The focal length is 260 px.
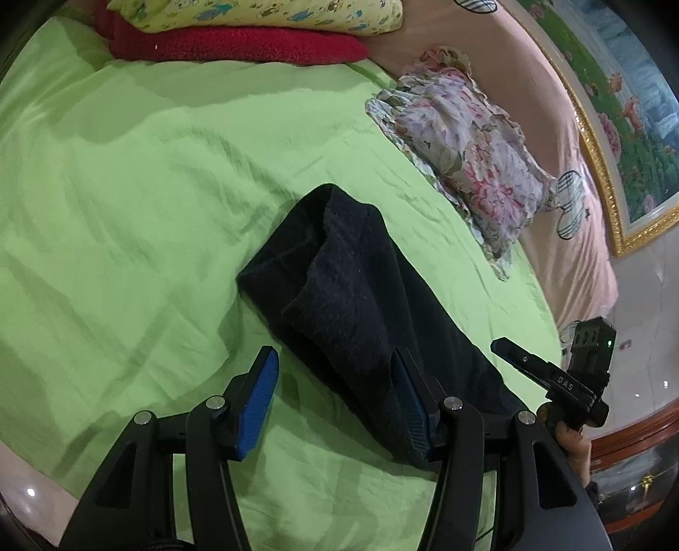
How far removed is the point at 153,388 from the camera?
0.093 metres

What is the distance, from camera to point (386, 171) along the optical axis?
318 millimetres

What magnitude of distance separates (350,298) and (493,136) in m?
0.494

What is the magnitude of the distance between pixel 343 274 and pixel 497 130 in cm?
50.2

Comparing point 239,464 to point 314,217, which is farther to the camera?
point 314,217

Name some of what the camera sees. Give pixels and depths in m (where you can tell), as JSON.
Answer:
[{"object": "yellow patterned pillow", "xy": [254, 13]}, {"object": "red blanket", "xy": [238, 43]}, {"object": "floral pillow", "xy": [462, 140], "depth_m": 0.385}, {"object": "green bedsheet", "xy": [127, 203], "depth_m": 0.107}, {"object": "dark navy pants", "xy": [352, 296], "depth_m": 0.135}, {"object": "pink headboard", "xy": [564, 161]}]

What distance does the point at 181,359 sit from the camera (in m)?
0.108

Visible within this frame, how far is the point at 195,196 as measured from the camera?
0.139 metres

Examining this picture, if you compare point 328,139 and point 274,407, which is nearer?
point 274,407

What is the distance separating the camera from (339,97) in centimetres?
32.9

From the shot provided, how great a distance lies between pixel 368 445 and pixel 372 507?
56mm

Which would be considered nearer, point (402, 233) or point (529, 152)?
point (402, 233)

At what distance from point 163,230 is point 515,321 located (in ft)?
2.095

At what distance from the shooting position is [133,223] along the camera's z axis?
0.109 m

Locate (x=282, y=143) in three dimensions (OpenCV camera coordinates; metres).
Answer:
(-0.047, -0.127, 0.208)

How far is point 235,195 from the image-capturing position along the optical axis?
15.9 centimetres

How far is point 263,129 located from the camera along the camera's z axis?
0.650ft

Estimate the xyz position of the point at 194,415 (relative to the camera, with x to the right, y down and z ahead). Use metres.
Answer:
(-0.044, 0.041, 0.066)
